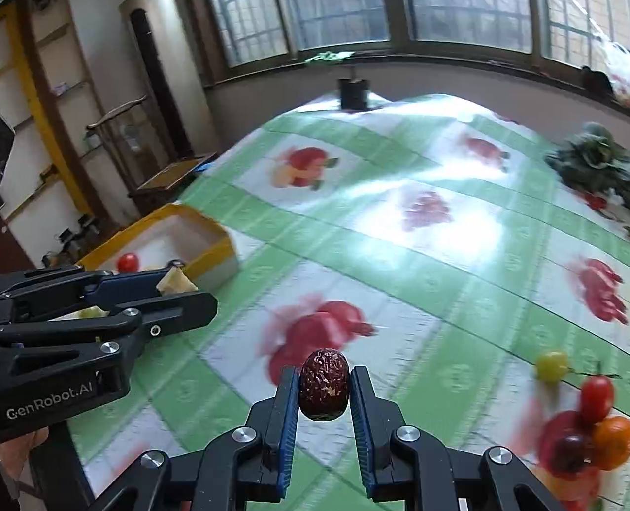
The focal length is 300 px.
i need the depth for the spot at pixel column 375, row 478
~6.0 cm
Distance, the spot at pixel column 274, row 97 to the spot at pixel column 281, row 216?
~156.1 cm
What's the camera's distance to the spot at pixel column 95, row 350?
~7.5 cm
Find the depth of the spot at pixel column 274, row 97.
~162.9 cm
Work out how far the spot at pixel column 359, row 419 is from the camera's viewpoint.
~8.5 cm
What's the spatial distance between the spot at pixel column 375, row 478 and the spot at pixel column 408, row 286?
~19.9 cm
